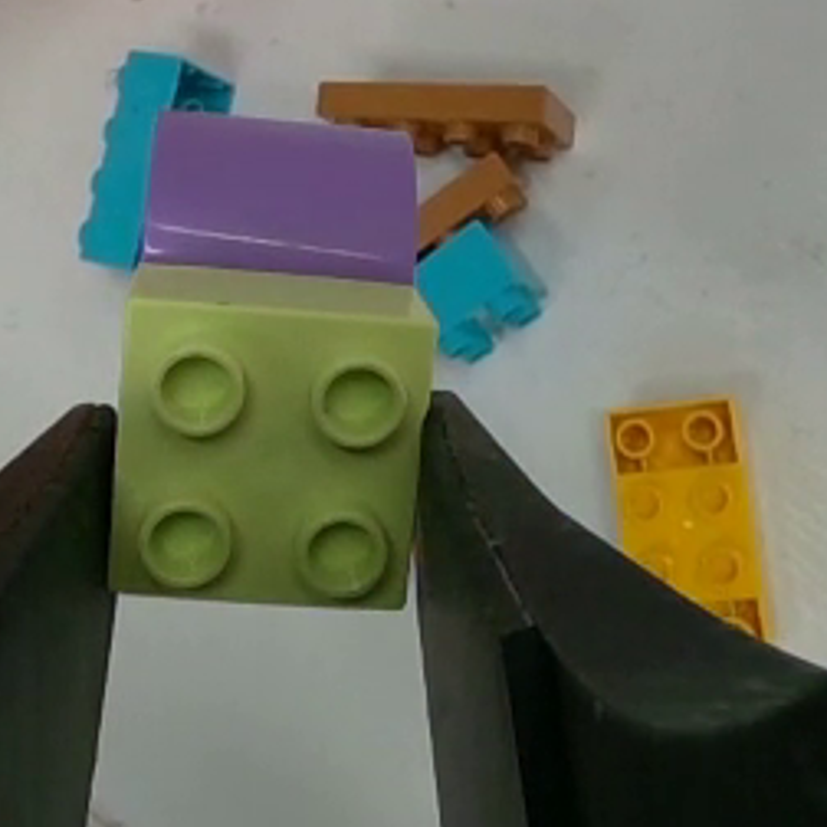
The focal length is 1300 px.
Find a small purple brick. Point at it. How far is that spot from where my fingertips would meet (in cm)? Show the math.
Where the fingertips would meet: pixel (269, 427), depth ≈ 14.9 cm
Small purple brick: pixel (247, 191), depth ≈ 15.3 cm
Forward = object depth − fingertip depth = 15.3 − 14.9 = 0.4 cm
Right of the fingertips ≈ -0.3 cm
Down from the fingertips ≈ -2.7 cm
Distance = √(forward² + right² + down²) = √(0.4² + (-0.3)² + (-2.7)²) = 2.7 cm
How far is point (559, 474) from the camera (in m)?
0.340
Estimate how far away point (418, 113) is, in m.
0.339
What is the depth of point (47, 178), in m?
0.424
